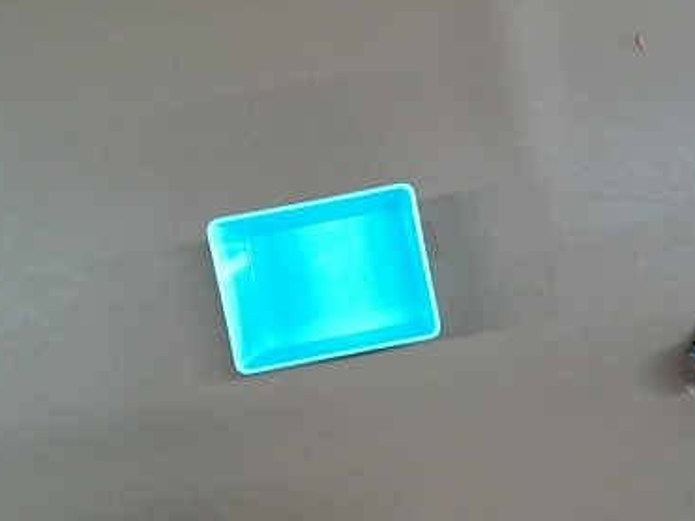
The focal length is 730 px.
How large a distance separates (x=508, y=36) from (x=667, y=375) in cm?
29.3

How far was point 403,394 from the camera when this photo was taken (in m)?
0.563

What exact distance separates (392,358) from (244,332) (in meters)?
0.116

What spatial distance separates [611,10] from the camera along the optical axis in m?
0.557

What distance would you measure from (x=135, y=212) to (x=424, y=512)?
0.325 metres

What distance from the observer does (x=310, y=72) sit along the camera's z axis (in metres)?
0.577

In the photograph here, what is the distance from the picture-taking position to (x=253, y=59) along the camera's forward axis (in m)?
0.581

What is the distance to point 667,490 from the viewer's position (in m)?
0.542

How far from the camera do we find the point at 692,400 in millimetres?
542

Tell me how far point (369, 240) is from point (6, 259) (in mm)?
282

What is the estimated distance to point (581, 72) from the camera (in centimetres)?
55.8

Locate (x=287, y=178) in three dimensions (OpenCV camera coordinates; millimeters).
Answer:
(-45, -62, 576)

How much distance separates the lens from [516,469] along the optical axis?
0.553 meters

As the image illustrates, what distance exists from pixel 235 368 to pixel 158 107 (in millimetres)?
209

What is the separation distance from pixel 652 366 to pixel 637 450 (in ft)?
0.224

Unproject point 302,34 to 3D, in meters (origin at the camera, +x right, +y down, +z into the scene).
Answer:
(-0.033, -0.172, 0.578)

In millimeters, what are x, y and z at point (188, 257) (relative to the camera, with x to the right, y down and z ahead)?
(-122, -1, 581)

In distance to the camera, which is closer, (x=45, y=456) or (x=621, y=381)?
(x=621, y=381)

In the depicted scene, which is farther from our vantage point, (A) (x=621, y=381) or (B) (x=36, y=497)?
(B) (x=36, y=497)

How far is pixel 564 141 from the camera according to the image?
0.557m

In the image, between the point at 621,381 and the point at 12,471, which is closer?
the point at 621,381
